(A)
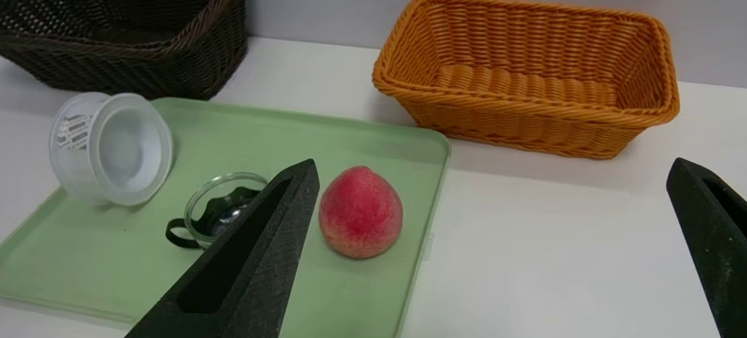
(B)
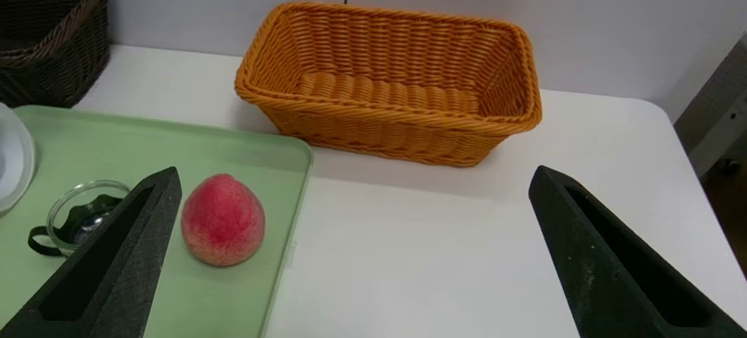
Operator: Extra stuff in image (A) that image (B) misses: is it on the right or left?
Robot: left
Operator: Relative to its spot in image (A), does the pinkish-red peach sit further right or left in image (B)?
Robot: left
